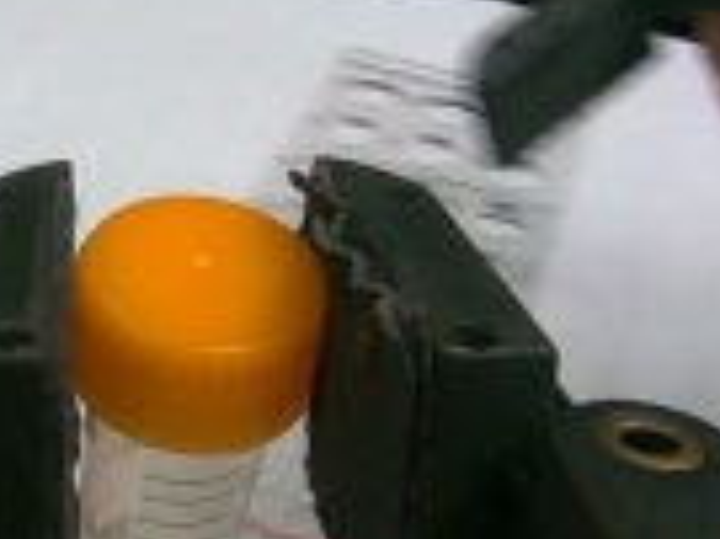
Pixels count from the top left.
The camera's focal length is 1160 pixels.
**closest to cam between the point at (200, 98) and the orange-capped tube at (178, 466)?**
The orange-capped tube at (178, 466).

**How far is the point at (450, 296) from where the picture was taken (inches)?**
Around 3.2 in.

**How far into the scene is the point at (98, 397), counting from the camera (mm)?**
Around 92 mm.

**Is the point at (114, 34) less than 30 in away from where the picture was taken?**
Yes.

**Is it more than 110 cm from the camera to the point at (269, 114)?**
No.

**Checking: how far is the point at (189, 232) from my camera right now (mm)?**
Around 99 mm.

